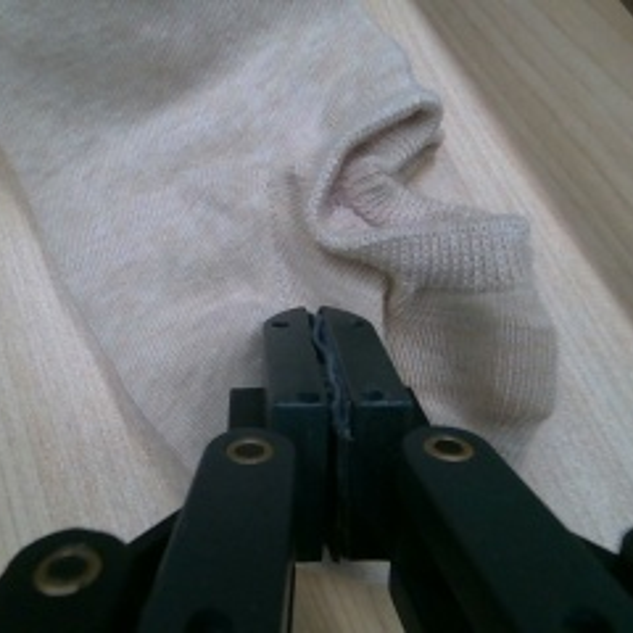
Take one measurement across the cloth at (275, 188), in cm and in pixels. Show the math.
True span ≈ 8.5 cm
Endpoints: (67, 291), (438, 108)
Span in pixels = √((438 − 67)² + (291 − 108)²) = 414 px
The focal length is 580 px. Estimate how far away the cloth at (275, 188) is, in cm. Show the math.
Distance from the camera = focal length × true span ÷ span in pixels = 580 × 8.5 ÷ 414 = 11.9 cm
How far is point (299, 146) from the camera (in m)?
0.12
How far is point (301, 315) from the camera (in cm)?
9.0
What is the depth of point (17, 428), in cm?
11.5
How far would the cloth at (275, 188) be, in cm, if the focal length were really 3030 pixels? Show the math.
Distance from the camera = focal length × true span ÷ span in pixels = 3030 × 8.5 ÷ 414 = 62.2 cm
